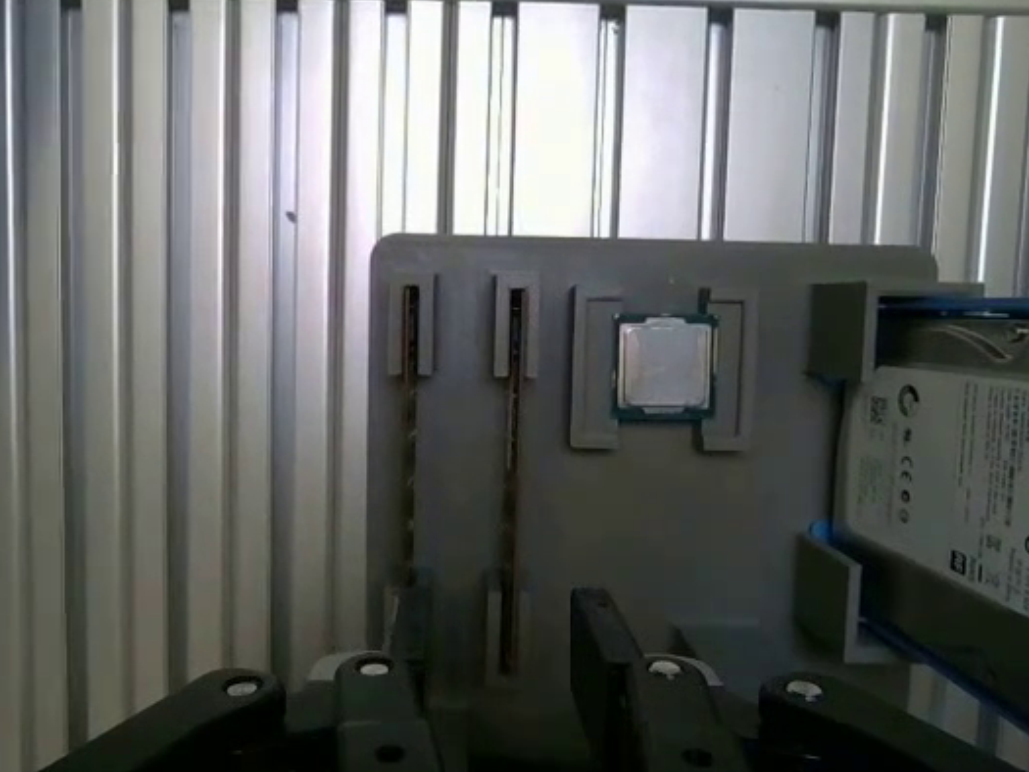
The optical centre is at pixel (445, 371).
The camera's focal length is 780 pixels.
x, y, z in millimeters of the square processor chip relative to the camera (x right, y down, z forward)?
76, -3, 269

